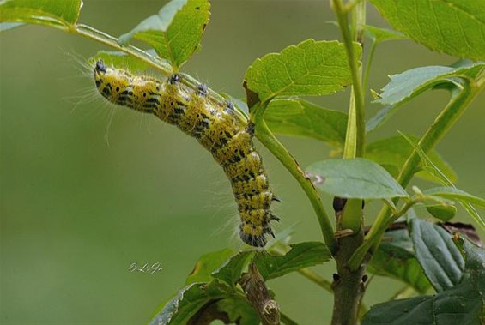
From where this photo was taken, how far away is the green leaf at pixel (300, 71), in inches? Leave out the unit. 9.8
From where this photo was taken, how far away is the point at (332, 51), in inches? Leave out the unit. 9.7
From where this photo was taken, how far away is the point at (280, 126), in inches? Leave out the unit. 12.2
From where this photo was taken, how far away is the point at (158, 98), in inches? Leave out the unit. 12.2
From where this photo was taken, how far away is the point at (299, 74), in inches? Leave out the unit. 9.8
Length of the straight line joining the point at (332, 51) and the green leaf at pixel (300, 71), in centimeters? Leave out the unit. 0.8
